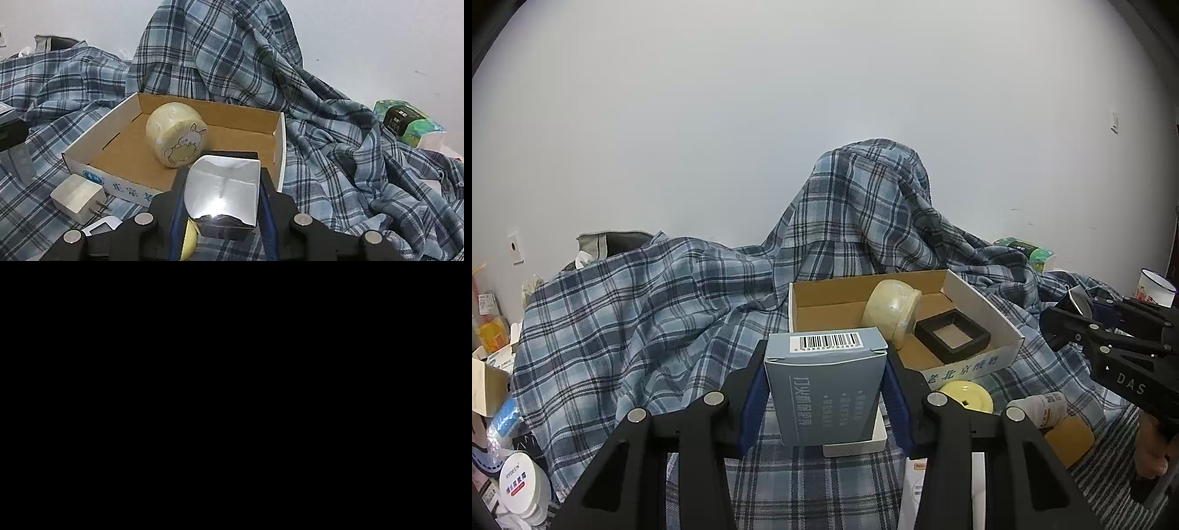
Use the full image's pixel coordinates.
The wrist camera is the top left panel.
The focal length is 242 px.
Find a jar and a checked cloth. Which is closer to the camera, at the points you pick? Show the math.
Jar: pixel (177, 138), depth ≈ 26.7 cm
Checked cloth: pixel (358, 163), depth ≈ 24.3 cm
Depths: 24.3 < 26.7
Closer: checked cloth
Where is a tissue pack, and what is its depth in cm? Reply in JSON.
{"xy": [408, 122], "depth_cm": 31.4}
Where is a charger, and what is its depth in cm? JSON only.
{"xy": [78, 197], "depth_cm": 20.5}
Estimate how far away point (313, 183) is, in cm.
25.4
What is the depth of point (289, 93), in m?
0.351
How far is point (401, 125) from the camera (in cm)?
32.7
